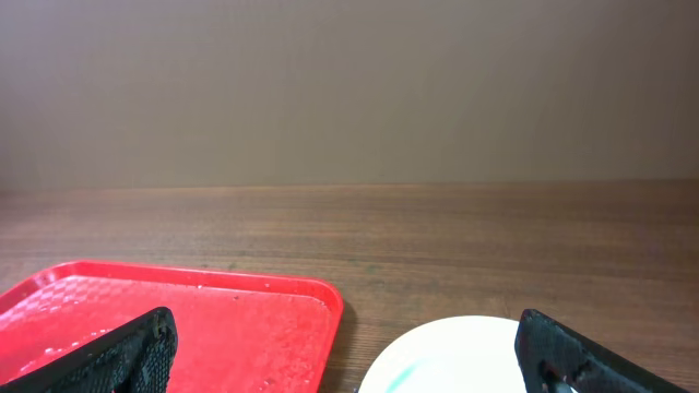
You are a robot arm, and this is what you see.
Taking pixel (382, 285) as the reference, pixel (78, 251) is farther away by 13.2 cm.
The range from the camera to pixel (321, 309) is 35.8 cm.
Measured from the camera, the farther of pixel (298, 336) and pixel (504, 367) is pixel (298, 336).
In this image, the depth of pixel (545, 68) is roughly 51.4 cm.
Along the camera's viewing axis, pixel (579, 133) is 54.4 cm out.
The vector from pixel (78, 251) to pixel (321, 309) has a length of 40.9 cm.
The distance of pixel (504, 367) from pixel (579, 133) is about 42.8 cm.
